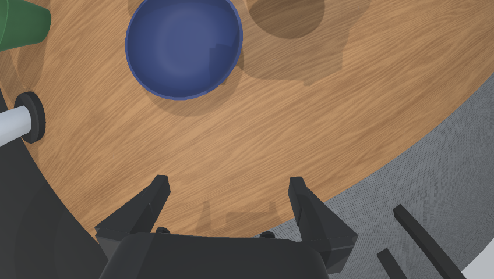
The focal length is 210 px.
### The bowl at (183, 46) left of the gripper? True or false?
True.

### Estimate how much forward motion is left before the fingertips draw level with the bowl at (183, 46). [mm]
I'd say 140 millimeters.

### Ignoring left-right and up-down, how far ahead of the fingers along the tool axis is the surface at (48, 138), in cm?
Estimated 13.7 centimeters.

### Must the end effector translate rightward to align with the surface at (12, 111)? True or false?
False.

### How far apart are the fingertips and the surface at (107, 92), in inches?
Something like 8.9 inches.

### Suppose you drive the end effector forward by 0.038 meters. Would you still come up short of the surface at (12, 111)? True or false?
True.

